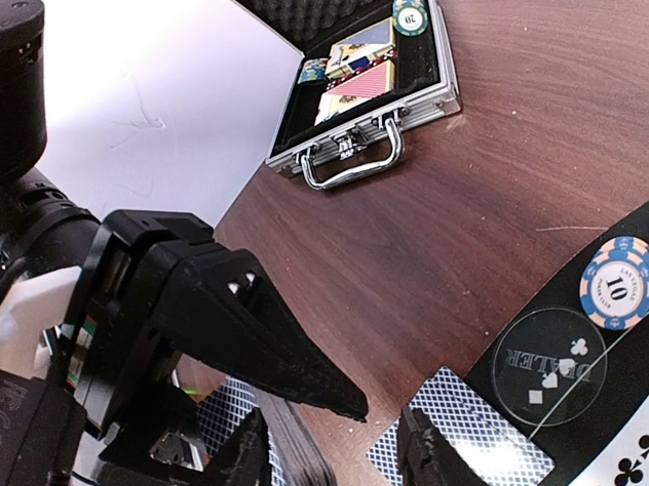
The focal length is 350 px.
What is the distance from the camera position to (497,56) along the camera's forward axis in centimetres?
25.0

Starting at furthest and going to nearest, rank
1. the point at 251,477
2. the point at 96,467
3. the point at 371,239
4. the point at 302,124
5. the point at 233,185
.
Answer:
1. the point at 233,185
2. the point at 302,124
3. the point at 371,239
4. the point at 96,467
5. the point at 251,477

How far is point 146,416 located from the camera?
121 millimetres

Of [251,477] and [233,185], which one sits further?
[233,185]

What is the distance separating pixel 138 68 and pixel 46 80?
0.412 ft

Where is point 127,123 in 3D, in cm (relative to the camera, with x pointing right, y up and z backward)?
(-26.3, 15.9, -39.6)

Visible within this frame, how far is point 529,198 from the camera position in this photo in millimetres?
189

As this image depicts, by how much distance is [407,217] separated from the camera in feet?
0.816

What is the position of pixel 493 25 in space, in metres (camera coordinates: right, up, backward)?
(0.166, 0.216, -0.269)

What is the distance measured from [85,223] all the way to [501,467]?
8.54 inches

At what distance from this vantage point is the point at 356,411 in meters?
0.108

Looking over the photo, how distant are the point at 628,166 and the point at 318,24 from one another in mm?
408

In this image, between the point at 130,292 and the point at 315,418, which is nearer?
the point at 130,292

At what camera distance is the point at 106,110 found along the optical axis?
373 mm

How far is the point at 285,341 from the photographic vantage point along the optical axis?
122 millimetres

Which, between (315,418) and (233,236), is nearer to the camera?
(315,418)

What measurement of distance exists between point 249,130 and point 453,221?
0.347 metres

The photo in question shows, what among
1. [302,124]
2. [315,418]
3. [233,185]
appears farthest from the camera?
[233,185]

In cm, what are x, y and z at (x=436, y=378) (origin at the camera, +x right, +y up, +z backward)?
(6.3, -7.6, -17.9)

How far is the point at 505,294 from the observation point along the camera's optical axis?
177mm

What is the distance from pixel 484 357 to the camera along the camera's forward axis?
167 millimetres

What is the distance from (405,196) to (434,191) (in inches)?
0.98
